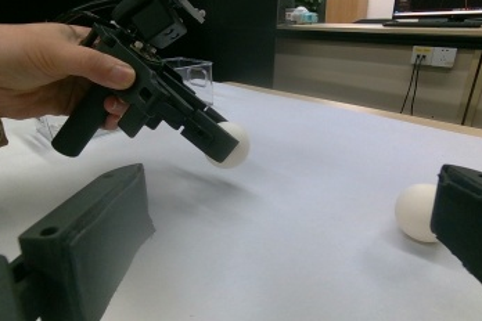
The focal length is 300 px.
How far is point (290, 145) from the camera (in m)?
0.364
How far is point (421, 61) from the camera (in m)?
1.349
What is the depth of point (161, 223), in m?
0.235
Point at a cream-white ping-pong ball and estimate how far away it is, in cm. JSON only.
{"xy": [413, 206], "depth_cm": 19.9}
